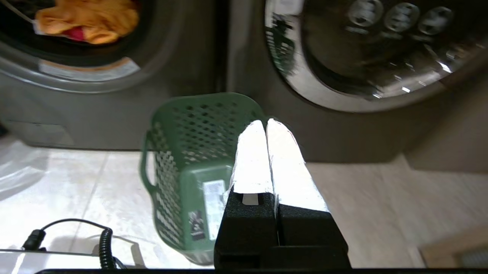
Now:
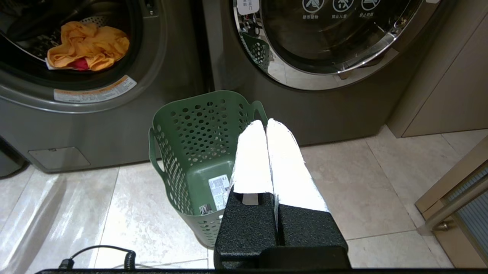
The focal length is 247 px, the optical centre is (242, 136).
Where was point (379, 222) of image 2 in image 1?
[378, 262]
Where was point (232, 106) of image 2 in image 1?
[243, 112]
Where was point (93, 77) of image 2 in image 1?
[90, 53]
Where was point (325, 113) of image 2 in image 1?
[343, 134]
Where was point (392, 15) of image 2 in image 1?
[447, 41]
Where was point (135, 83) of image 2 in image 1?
[137, 68]
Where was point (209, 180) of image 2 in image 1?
[204, 183]
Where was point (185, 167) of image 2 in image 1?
[180, 166]
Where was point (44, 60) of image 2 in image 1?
[32, 21]
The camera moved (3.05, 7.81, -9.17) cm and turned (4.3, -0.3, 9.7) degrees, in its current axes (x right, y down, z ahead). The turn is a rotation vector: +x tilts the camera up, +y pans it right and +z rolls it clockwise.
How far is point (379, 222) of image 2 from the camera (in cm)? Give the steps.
Same point in image 1: (378, 262)
Lens distortion: small
Corrected for the turn = (378, 262) rotated by (-4.3, 0.3, -9.7) degrees = (407, 260)
Disparity in y = 260 - 222 = 38 px
Pixels from centre = 260 - 136 = 124 px
Depth = (focal length * move down - pixels from centre * move ahead) / disparity = (247 * 7.81 - 124 * (-9.17)) / 38 = (1929.07 - (-1137.08)) / 38 = 3066.15 / 38 = 80.7 cm
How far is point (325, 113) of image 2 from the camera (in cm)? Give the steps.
Same point in image 1: (343, 134)
Lens distortion: small
Corrected for the turn = (343, 134) rotated by (-4.3, 0.3, -9.7) degrees = (344, 135)
Disparity in y = 135 - 113 = 22 px
Pixels from centre = 135 - 136 = -1 px
Depth = (focal length * move down - pixels from centre * move ahead) / disparity = (247 * 7.81 - (-1) * (-9.17)) / 22 = (1929.07 - 9.17) / 22 = 1919.9 / 22 = 87.3 cm
